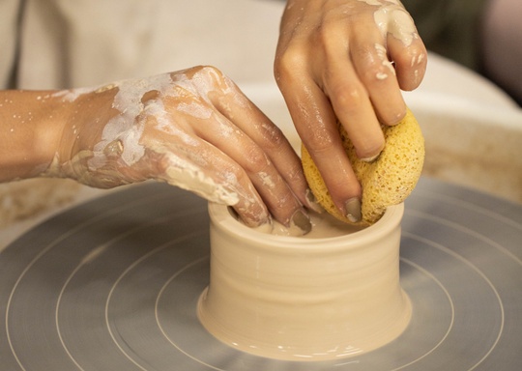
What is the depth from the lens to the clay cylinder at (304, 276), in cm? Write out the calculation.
Edges: (197, 301), (410, 301)
True span across the view ~ 10.4 cm
Span in the image = 410 - 197 = 213 px
Focal length ~ 1230 px
Distance = focal length * true span / span in the image = 1230 * 10.4 / 213 = 60.1 cm
